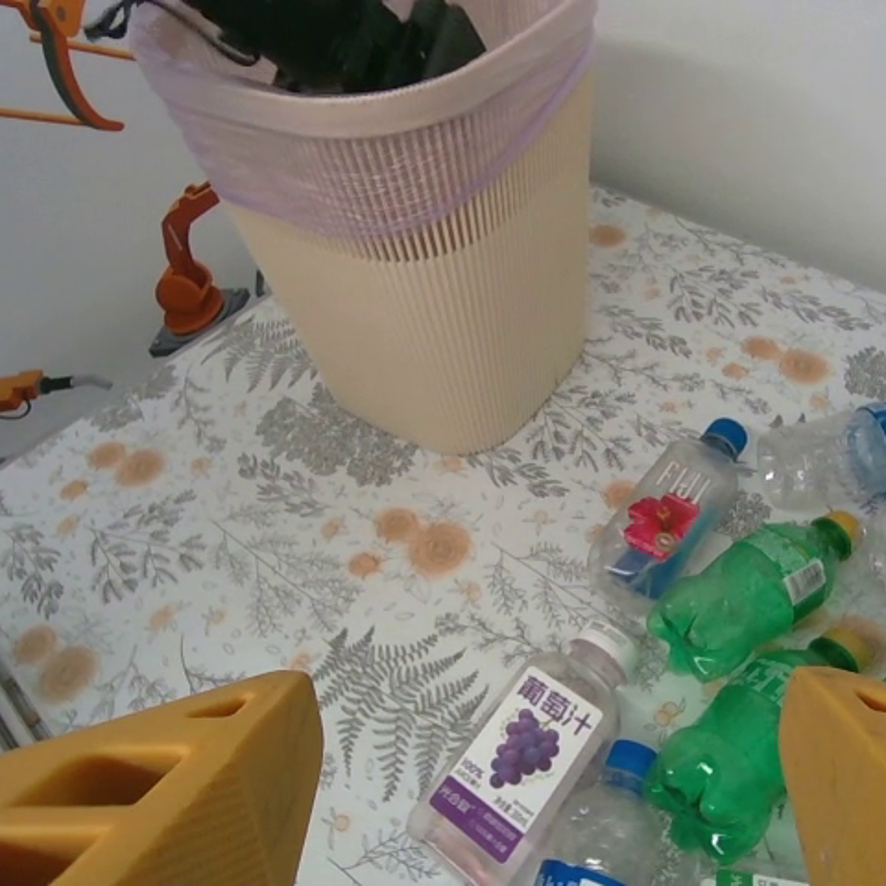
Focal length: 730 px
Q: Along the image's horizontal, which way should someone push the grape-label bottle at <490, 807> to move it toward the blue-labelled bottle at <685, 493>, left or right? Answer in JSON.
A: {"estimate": "right"}
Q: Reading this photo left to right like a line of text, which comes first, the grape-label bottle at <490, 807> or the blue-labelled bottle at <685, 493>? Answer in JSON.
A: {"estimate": "the grape-label bottle"}
